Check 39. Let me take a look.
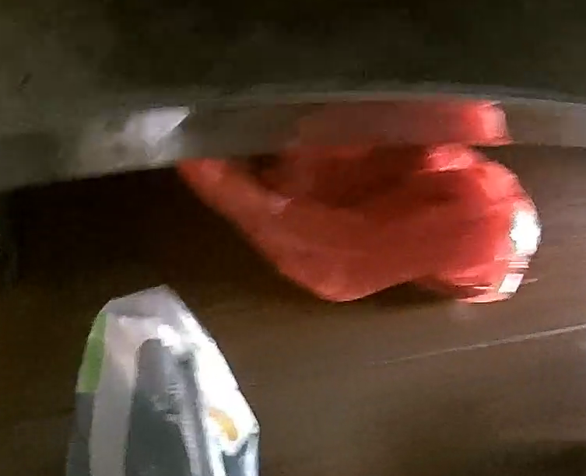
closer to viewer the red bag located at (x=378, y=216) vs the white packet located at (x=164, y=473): white packet
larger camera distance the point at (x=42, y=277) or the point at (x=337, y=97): point at (x=42, y=277)
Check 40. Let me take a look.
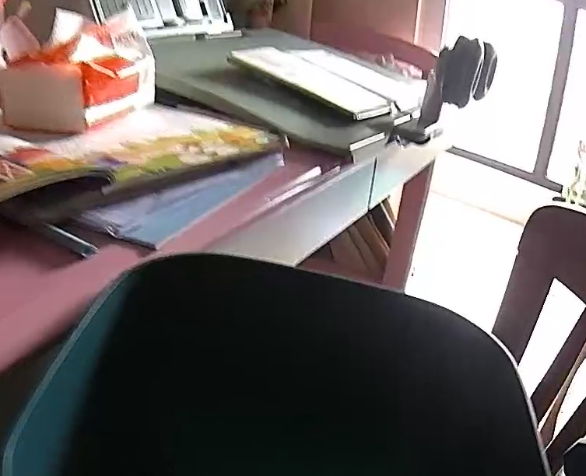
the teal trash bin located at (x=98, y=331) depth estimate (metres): 0.27
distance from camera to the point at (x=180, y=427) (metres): 0.35
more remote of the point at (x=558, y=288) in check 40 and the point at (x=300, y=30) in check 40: point at (x=300, y=30) in check 40
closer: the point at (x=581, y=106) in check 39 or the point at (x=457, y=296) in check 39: point at (x=581, y=106) in check 39
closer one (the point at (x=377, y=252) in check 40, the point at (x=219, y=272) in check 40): point at (x=219, y=272) in check 40
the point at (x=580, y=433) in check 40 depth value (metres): 0.44
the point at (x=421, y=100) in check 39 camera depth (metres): 0.17
